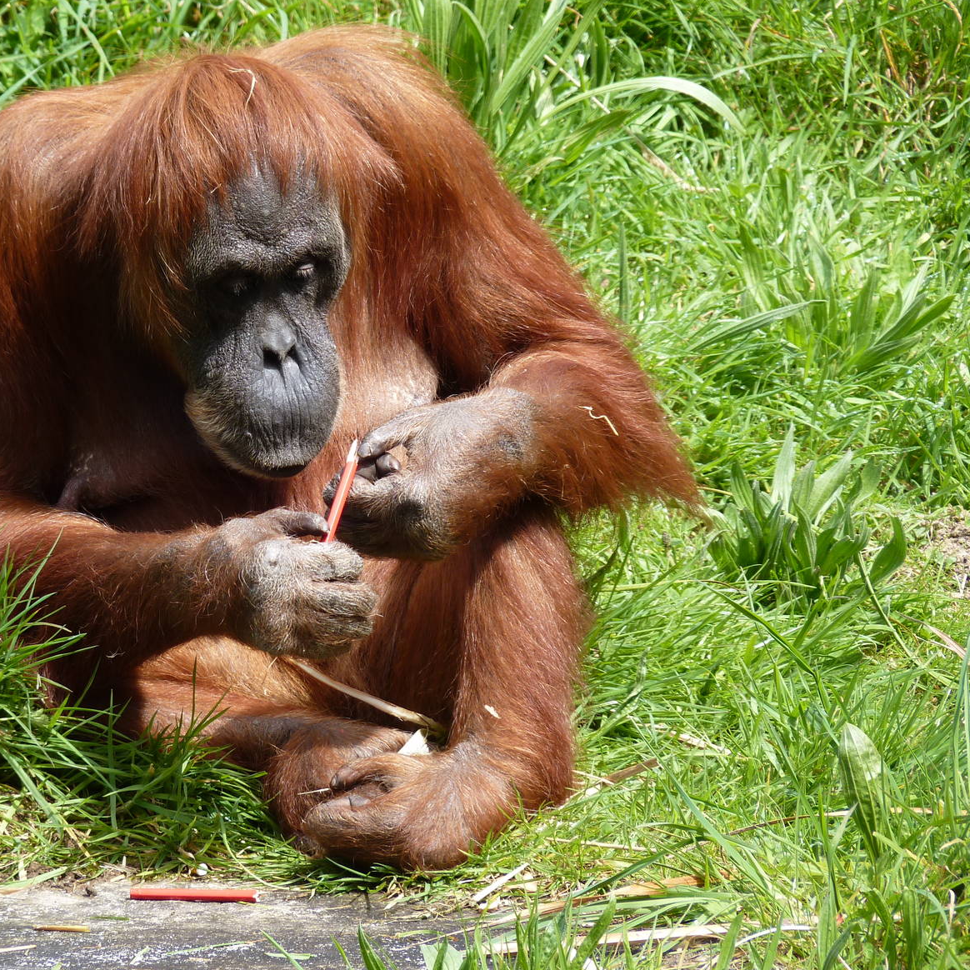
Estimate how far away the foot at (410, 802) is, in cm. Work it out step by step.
Edge pixels: (303, 818), (519, 804)
True size: about 15.6 cm
Size in pixels = sqrt((519 - 303)^2 + (818 - 804)^2) = 216 px
Focal length: about 11050 px
Distance = focal length * true size / size in pixels = 11050 * 15.6 / 216 = 798.1 cm
